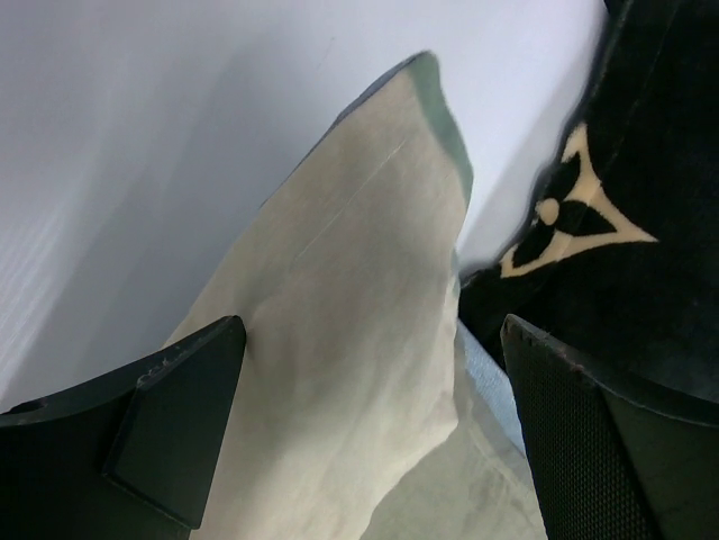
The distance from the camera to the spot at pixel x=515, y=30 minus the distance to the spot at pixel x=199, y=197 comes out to 9.9 cm.
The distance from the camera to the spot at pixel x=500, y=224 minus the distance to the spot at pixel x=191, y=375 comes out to 24.7 cm.
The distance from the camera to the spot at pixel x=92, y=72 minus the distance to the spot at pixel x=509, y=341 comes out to 3.7 cm.
